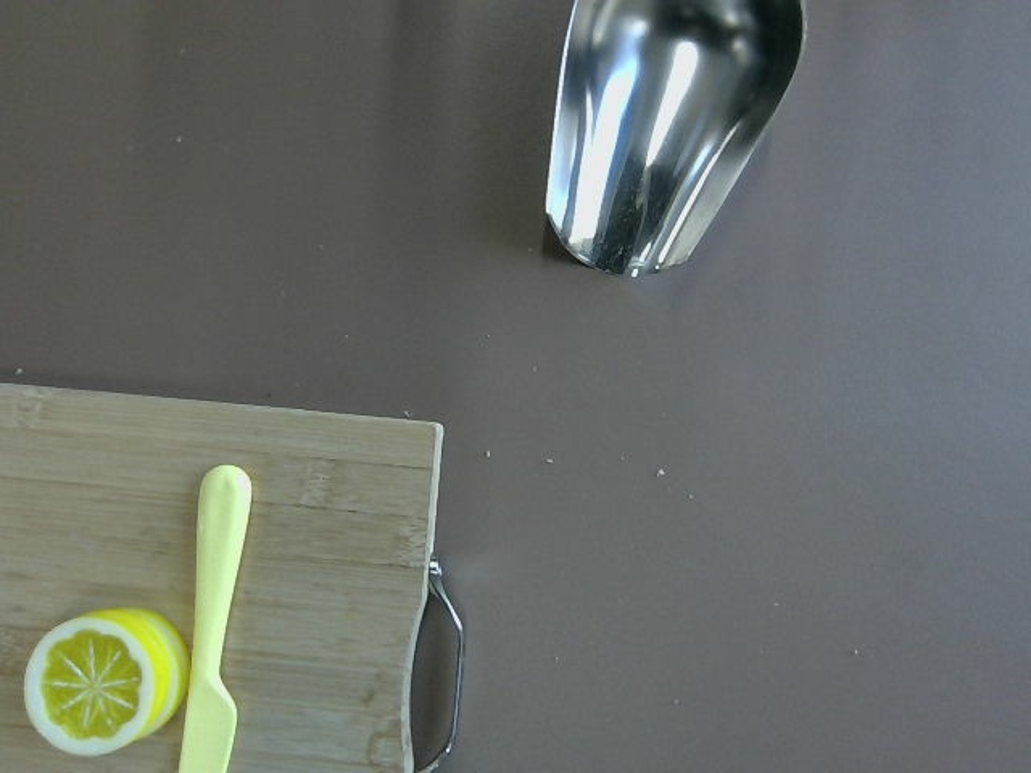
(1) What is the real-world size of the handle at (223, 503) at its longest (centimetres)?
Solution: 9.2 cm
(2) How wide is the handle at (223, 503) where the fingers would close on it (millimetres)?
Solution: 17 mm
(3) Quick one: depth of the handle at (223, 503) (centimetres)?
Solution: 32.8 cm
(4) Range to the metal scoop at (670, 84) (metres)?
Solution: 0.331 m
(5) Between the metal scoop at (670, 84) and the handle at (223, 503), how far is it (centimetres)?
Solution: 27.1 cm
